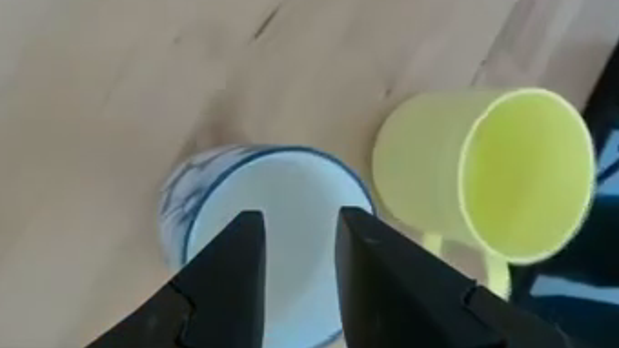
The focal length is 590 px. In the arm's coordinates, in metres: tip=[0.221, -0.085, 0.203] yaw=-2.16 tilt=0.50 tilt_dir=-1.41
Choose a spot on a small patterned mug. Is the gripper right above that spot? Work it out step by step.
Small patterned mug: pixel (301, 210)
Spot straight below the gripper: (101, 163)
Error right in the image: about 0.061 m
Error up in the image: about -0.014 m
Image right, in the arm's axes = (cos(yaw), sin(yaw)) = (cos(-2.16), sin(-2.16)) = (-0.556, -0.831)
Image up, in the arm's axes = (-sin(yaw), cos(yaw)) = (0.831, -0.556)
Move = error right * image right + error up * image up = 0.061 * (-0.556, -0.831) + (-0.014) * (0.831, -0.556) = (-0.046, -0.043) m
Target = tip + move = (0.221, -0.085) + (-0.046, -0.043) = (0.175, -0.128) m
Length of the move = sqrt((-0.046)^2 + (-0.043)^2) = 0.063 m
Lined up (within 0.02 m)? 0.063 >= 0.02, so no
